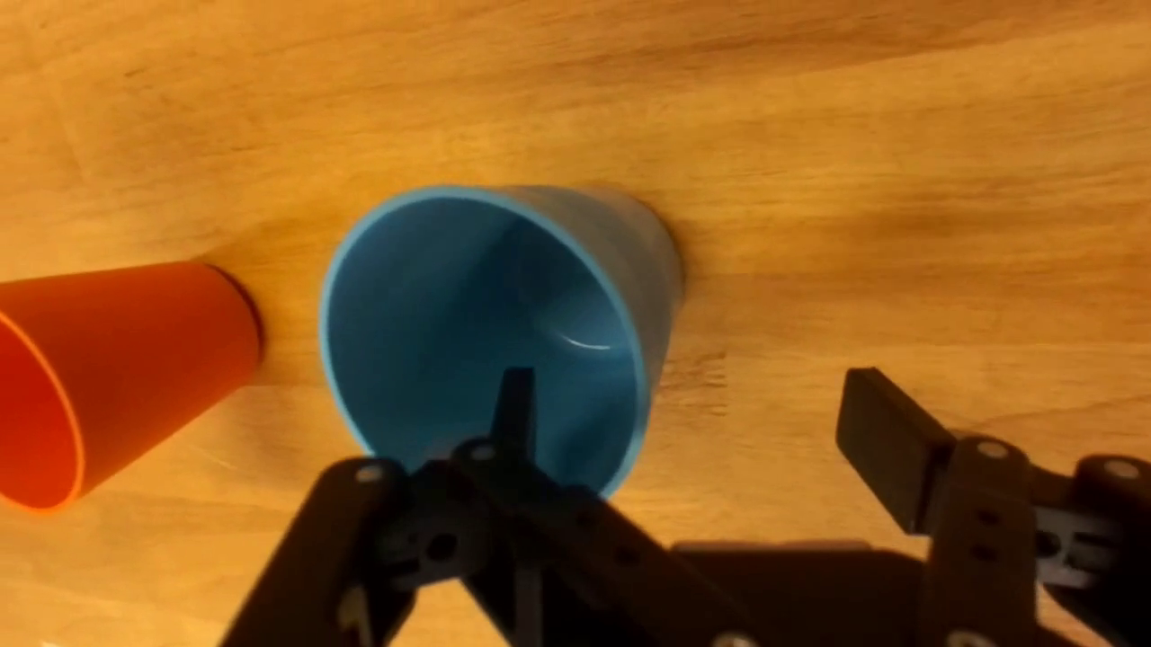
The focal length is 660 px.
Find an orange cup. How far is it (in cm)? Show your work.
Pixel: (129, 342)
Edge pixels: (113, 269), (134, 459)
Span in pixels = sqrt((134 - 113)**2 + (459 - 269)**2) = 191 px
True span ~ 6.7 cm
Distance from the camera = focal length * true span / span in pixels = 660 * 6.7 / 191 = 23.2 cm
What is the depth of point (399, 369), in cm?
16.8
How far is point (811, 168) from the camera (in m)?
0.181
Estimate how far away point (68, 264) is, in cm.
30.4
